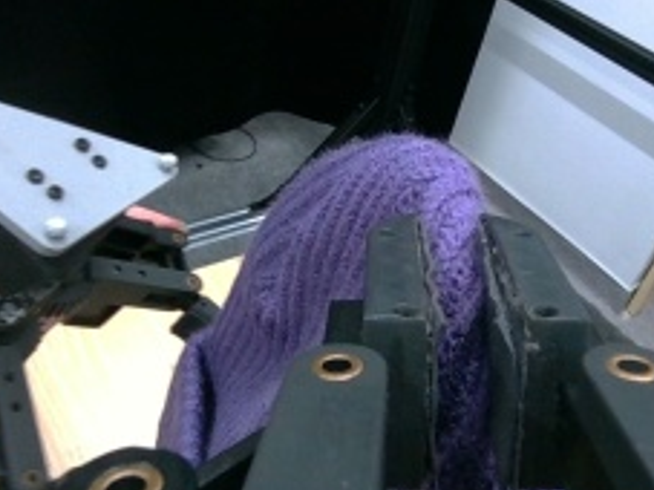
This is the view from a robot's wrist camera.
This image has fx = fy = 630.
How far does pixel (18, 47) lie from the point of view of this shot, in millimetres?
Around 1361 mm.
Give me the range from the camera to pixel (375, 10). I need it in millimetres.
I'd estimate 1773 mm.
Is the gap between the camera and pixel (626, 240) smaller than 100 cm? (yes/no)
No.
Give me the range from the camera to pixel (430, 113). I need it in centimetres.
About 156.8 cm from the camera.
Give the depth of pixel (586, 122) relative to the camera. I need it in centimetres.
Roughly 147.0 cm from the viewpoint.
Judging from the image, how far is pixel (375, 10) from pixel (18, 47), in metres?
They're about 0.919 m apart.
